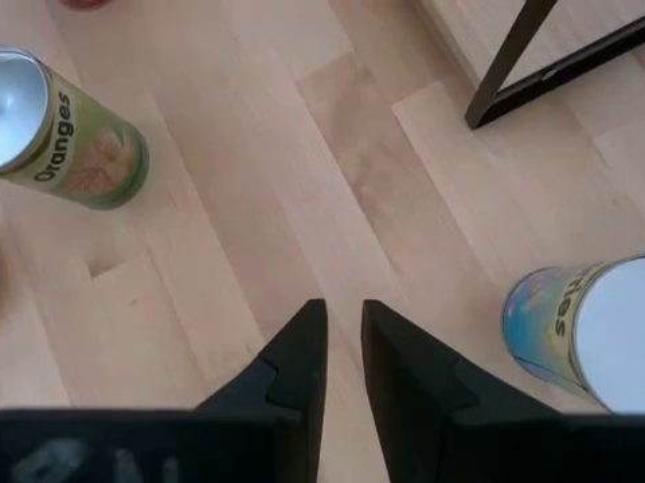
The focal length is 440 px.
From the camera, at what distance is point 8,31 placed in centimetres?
33.3

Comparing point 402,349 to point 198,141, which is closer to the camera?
point 402,349

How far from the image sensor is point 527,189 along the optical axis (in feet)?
0.88

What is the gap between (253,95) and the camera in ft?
0.98

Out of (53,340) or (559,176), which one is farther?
(53,340)

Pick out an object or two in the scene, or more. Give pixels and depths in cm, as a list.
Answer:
- blue can [628,334]: 16.4 cm

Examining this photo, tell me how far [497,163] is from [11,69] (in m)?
0.28

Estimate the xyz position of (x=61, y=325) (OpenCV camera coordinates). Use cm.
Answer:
(-18.3, 5.9, 29.5)

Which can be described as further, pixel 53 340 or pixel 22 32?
pixel 22 32

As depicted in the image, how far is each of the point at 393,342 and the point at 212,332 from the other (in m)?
0.22

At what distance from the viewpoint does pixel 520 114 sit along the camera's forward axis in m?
0.28

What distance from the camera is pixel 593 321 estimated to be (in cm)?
16.6

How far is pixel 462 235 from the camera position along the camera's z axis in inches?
10.60

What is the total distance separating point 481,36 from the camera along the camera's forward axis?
0.24 meters

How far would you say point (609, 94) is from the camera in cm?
26.9

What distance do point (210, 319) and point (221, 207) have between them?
0.247ft

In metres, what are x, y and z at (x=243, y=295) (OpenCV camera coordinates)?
(-0.051, 0.035, 0.281)

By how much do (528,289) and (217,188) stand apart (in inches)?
7.88
